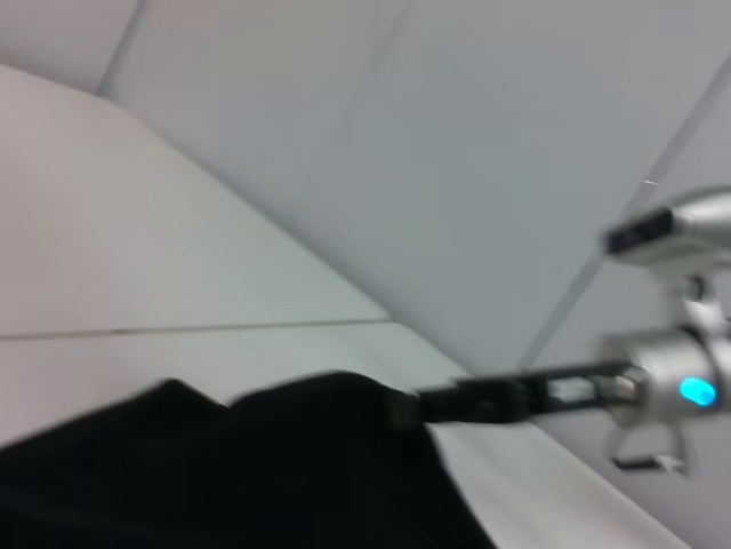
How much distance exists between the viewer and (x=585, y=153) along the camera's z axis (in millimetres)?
848

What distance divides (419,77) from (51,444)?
72.1 centimetres

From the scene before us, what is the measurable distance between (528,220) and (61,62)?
28.21 inches

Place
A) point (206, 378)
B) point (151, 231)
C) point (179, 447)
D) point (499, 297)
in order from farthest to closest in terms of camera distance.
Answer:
point (499, 297), point (151, 231), point (206, 378), point (179, 447)

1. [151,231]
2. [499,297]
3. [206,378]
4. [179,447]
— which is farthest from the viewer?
[499,297]

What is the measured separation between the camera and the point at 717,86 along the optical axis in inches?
31.09

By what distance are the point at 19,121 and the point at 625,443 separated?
2.557 feet

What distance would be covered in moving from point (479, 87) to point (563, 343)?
34.2 cm

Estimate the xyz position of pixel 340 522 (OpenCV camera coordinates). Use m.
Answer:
(-0.010, 0.138, 0.396)

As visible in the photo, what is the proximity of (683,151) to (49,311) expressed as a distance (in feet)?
2.27

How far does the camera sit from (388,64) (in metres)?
0.94

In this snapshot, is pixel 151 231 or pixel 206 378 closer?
pixel 206 378

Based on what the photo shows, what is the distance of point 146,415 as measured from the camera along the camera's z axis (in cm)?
39.4

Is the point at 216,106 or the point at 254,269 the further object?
the point at 216,106

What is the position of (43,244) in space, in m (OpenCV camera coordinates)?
(-0.242, -0.027, 0.543)

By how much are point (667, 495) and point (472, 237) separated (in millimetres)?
378

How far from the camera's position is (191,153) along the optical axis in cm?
107.3

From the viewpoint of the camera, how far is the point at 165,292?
0.59 meters

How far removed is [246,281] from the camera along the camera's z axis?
71.9 cm

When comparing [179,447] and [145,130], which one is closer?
[179,447]

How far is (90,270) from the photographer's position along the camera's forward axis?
546 mm

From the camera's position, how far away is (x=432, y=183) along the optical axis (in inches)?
36.42

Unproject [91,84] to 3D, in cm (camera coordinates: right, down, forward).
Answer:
(-41.4, -30.3, 109.3)
